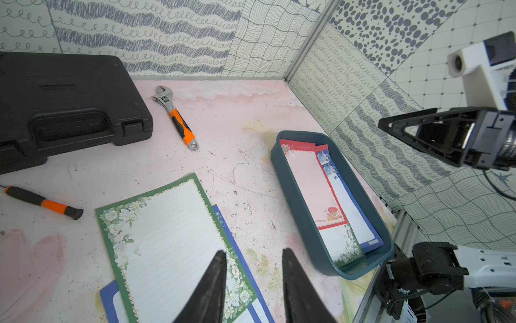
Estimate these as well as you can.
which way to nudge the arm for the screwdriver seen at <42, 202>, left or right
left
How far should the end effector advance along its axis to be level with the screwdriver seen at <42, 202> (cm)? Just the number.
14.0
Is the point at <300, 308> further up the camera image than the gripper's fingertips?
no
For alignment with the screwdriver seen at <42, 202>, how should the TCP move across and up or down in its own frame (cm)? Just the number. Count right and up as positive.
-30.3, -8.2
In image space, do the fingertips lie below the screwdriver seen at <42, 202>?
yes
